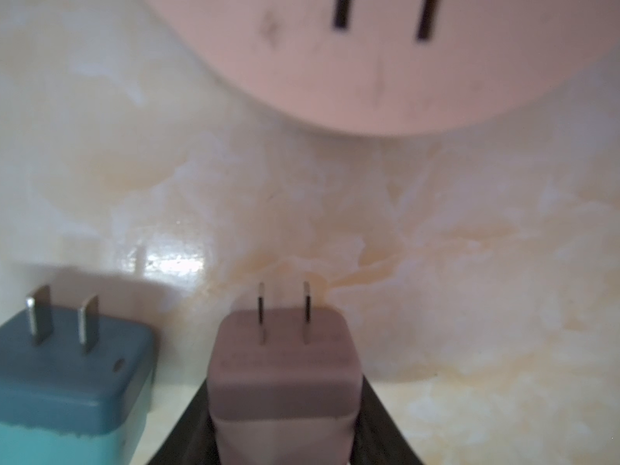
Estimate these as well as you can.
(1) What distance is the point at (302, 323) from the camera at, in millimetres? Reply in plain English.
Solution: From where the picture was taken, the point at (302, 323) is about 82 millimetres away.
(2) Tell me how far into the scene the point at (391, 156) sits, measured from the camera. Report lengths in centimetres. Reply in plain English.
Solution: The camera sees the point at (391, 156) at a depth of 8 centimetres.
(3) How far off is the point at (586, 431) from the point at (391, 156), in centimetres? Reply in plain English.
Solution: The distance of the point at (391, 156) from the point at (586, 431) is about 15 centimetres.
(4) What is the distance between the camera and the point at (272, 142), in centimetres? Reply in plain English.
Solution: Relative to the camera, the point at (272, 142) sits at a depth of 7 centimetres.
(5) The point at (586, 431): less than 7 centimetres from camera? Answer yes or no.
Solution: no
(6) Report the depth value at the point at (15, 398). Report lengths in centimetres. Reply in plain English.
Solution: The point at (15, 398) lies at roughly 6 centimetres from the camera.
